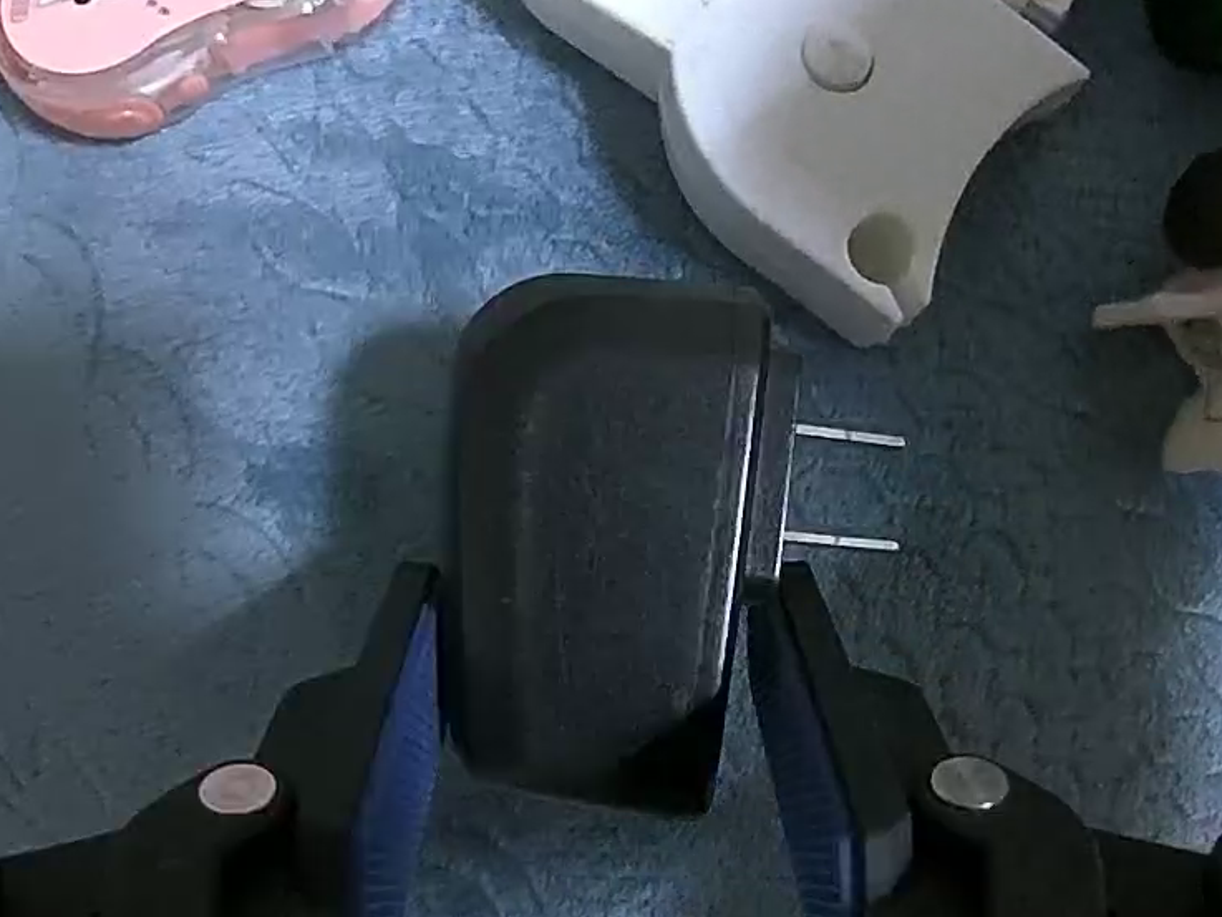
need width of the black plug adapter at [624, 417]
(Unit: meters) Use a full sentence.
To fit around the black plug adapter at [624, 417], the fingers should spread 0.034 meters.

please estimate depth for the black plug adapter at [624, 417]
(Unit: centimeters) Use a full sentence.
The black plug adapter at [624, 417] lies at roughly 10.2 centimeters from the camera.

